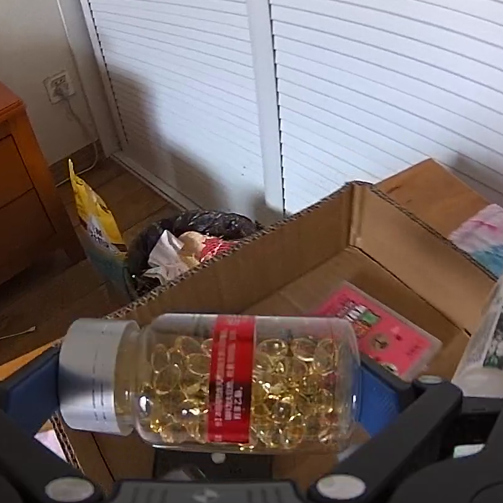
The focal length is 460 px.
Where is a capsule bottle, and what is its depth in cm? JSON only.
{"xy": [229, 380], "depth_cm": 12.3}
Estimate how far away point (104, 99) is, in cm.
138.6
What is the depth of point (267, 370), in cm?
12.3
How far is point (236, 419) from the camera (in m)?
0.121
